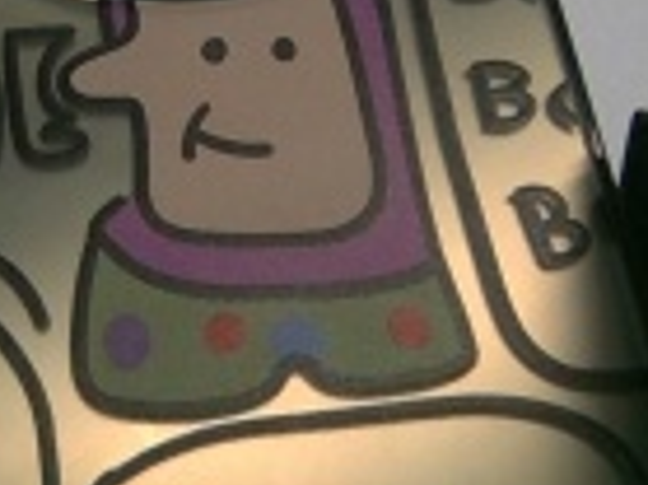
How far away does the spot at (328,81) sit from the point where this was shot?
About 9.2 cm

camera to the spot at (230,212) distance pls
About 8.5 cm

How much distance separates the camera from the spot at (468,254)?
About 8.8 cm

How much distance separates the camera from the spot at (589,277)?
About 9.0 cm

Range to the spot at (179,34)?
About 9.1 cm

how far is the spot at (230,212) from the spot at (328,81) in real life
About 1.6 cm

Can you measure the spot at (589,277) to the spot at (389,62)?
About 2.5 cm

